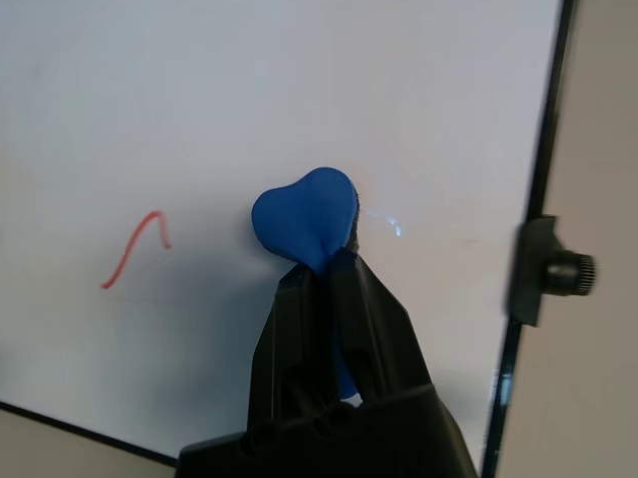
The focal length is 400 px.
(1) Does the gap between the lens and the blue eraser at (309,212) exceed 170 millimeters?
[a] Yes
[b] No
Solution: b
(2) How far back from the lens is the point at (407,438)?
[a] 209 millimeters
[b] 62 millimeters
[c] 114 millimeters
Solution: b
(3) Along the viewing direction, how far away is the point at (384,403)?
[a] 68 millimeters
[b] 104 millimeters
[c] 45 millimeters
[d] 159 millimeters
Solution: a
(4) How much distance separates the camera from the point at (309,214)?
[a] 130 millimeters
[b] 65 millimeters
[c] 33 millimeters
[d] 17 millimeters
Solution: a
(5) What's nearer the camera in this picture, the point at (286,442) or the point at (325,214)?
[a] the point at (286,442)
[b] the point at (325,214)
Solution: a
